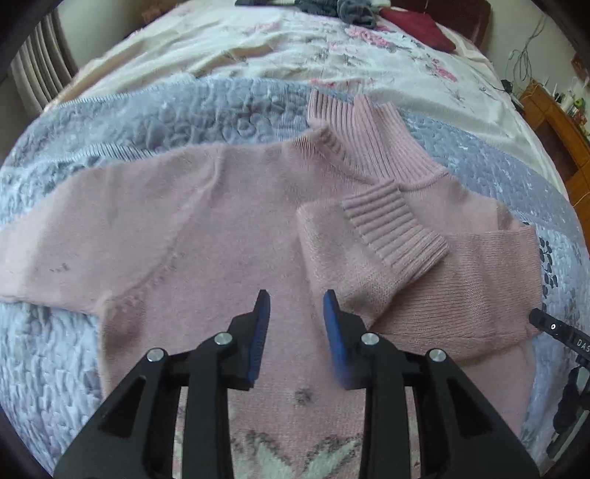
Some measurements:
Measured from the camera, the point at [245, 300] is 157 mm away.
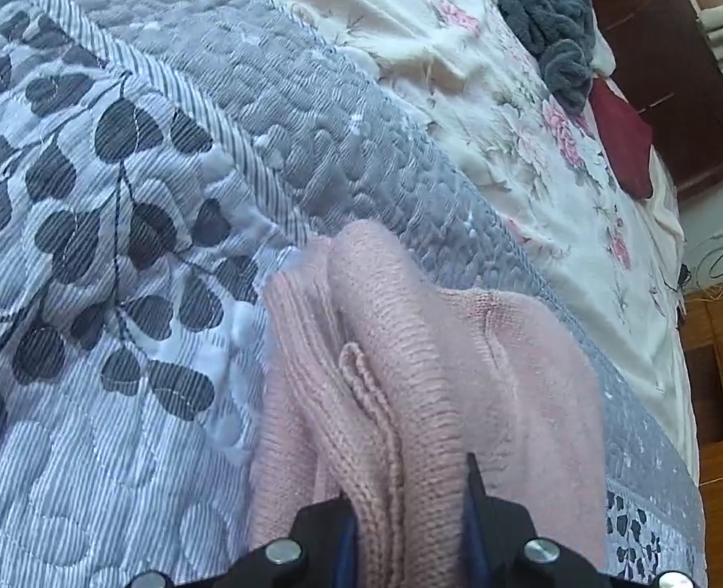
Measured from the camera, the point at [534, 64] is 766 mm away.
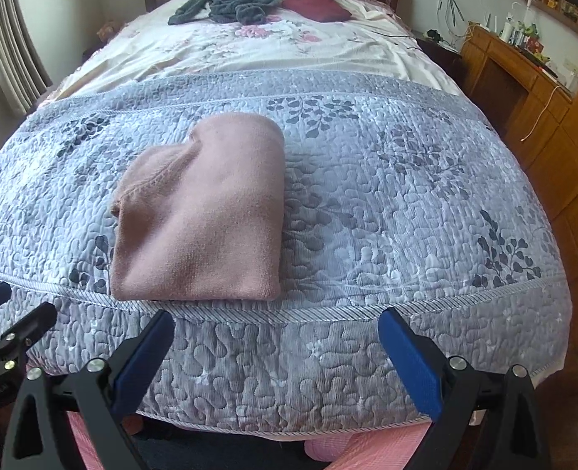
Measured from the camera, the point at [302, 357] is 270 mm away.
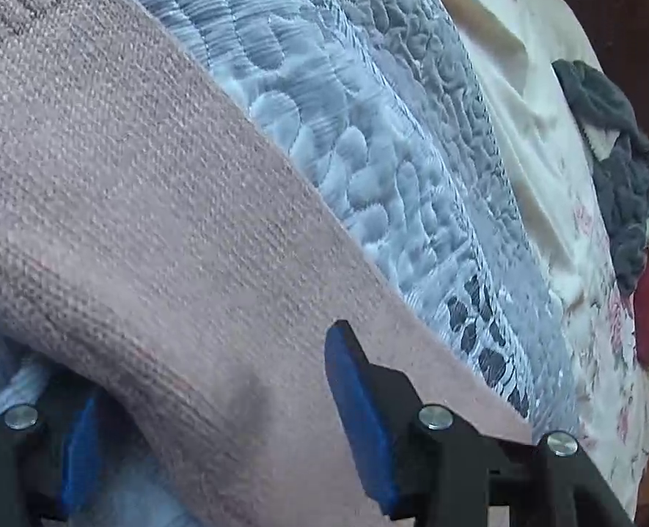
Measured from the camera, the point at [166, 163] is 112 mm away.
